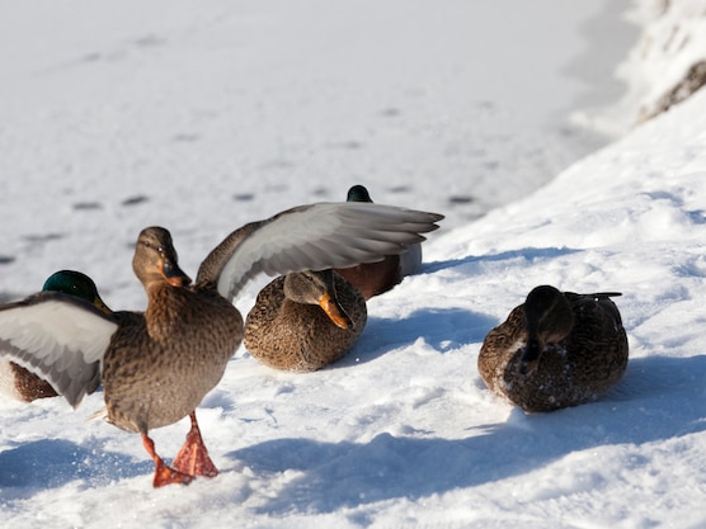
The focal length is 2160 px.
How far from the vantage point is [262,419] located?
692 cm

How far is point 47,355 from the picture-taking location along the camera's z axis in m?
5.65

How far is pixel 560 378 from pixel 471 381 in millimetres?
754

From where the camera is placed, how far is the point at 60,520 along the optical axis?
5.86m

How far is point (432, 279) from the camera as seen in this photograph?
9408 millimetres

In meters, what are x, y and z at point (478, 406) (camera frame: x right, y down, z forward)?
(0.38, 0.43, 6.58)

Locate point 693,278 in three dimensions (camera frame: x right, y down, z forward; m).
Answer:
(1.25, 0.05, 7.93)

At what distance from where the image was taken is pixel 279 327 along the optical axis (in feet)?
25.7

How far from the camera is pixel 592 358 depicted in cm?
621

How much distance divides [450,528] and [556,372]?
1.08 m

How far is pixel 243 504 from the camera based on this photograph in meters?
5.70

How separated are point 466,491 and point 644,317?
2.12 meters

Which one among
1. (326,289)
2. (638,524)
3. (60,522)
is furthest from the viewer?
(326,289)

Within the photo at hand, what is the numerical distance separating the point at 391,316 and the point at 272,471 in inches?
106

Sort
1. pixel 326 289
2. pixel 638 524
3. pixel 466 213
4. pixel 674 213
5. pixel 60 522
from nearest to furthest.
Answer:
pixel 638 524 < pixel 60 522 < pixel 326 289 < pixel 674 213 < pixel 466 213

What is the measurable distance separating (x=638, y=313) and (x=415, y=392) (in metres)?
1.06

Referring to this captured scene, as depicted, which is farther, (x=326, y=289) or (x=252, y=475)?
(x=326, y=289)

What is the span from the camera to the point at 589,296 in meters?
6.71

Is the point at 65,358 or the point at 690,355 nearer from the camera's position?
the point at 65,358

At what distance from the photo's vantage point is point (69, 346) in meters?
5.64

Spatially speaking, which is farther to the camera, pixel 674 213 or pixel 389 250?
pixel 674 213

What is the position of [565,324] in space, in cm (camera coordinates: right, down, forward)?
(61, 17, 616)

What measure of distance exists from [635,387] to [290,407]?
1.22m
